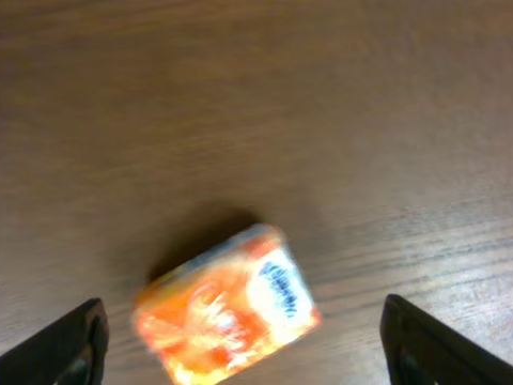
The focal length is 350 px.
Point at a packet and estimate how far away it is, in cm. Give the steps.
Location: (228, 308)
Edges: (152, 350), (297, 270)
Size in the image = √((297 - 152)² + (350 - 270)²) = 166 px
Real size ≈ 7.4 cm
Distance from the camera = focal length · real size / size in the image = 350 · 7.4 / 166 = 15.6 cm
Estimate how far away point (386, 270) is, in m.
0.196
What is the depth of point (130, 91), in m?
0.164
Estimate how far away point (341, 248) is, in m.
0.191
